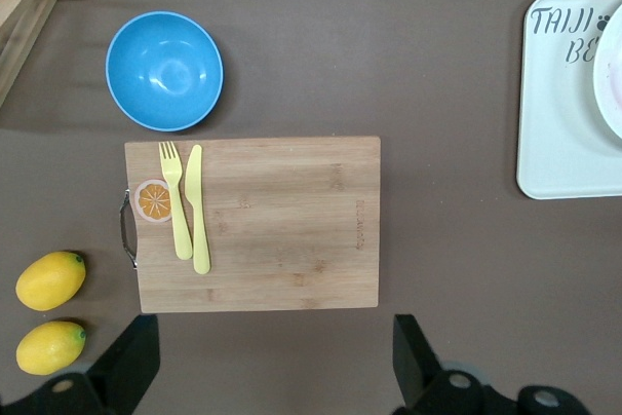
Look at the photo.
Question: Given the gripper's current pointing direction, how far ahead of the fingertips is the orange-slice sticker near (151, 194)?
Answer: 14.1 inches

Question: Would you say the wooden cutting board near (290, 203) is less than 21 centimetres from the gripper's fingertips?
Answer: no

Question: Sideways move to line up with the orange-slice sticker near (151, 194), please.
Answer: 7.4 inches to the left

